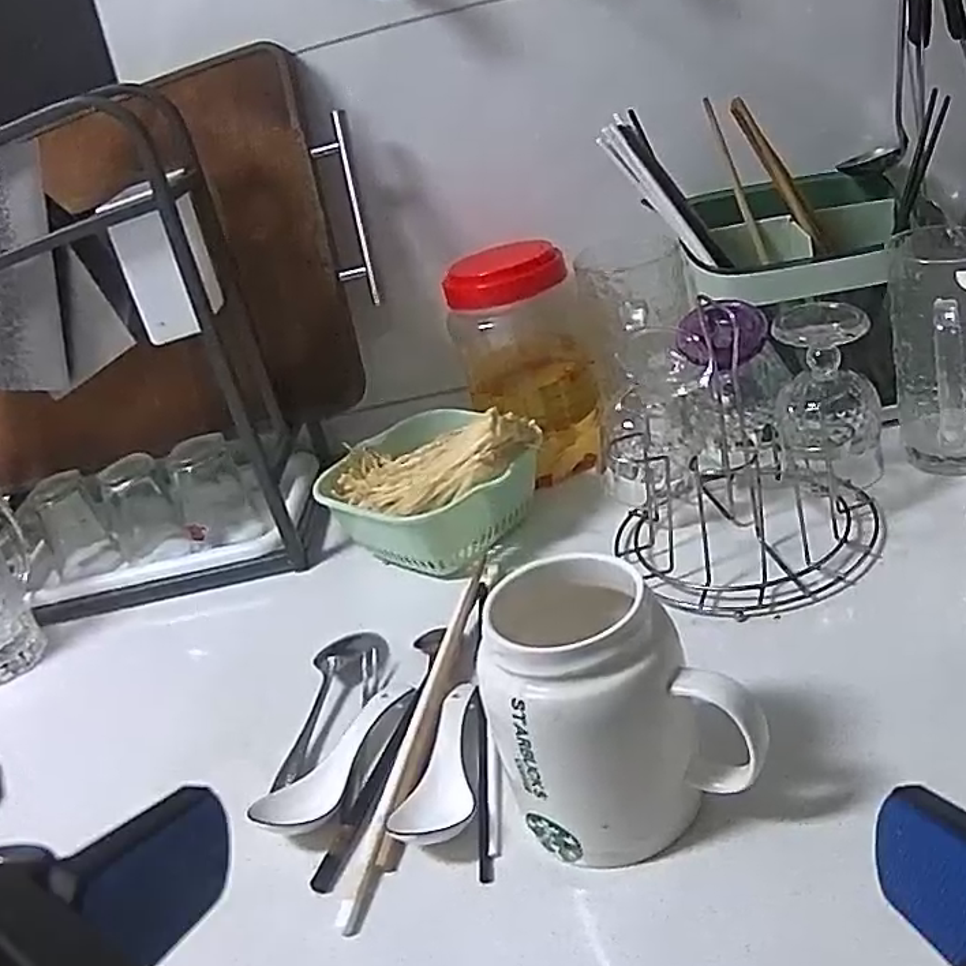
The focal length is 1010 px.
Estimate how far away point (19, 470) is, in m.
0.793
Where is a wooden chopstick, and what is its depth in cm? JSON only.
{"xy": [777, 173], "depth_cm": 65.4}
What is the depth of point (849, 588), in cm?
58.1
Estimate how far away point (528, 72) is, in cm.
70.7
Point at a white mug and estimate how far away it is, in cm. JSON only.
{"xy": [587, 691], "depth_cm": 39.4}
